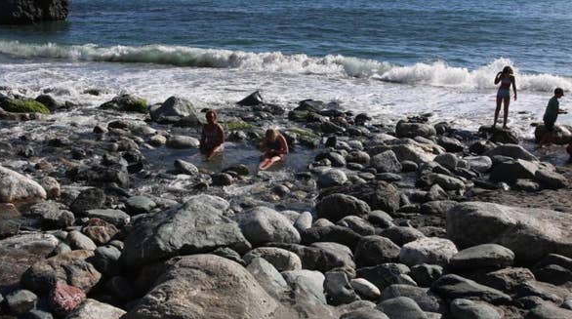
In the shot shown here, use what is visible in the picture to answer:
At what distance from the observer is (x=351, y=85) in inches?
800

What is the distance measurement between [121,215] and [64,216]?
2.39 ft

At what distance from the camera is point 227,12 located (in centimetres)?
4962

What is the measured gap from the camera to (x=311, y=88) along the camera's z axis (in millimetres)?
19506

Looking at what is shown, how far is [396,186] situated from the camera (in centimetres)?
1035

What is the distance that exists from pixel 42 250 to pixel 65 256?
0.54m

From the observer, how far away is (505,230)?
6.88 meters

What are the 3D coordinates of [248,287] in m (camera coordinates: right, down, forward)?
(-0.32, 1.08, 5.22)

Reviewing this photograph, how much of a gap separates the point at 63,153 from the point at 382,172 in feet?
18.9

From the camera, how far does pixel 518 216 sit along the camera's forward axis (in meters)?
7.06

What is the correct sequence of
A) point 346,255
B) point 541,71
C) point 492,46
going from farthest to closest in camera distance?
1. point 492,46
2. point 541,71
3. point 346,255

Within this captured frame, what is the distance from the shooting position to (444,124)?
15.0m

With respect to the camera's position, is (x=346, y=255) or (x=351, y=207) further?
(x=351, y=207)

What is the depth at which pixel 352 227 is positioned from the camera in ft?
25.7

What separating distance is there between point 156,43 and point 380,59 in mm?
11435

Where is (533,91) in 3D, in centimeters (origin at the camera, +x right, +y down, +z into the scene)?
(780, -217, 2013)

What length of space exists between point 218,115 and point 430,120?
17.4 ft

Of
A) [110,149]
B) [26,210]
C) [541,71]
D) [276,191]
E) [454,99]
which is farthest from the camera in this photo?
[541,71]

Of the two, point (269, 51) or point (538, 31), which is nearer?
point (269, 51)

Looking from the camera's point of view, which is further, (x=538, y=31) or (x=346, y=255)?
(x=538, y=31)

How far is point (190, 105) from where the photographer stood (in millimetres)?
14859

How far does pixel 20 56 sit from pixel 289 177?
19.0m

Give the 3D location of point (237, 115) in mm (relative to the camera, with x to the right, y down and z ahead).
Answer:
(-1190, -1079, 15119)
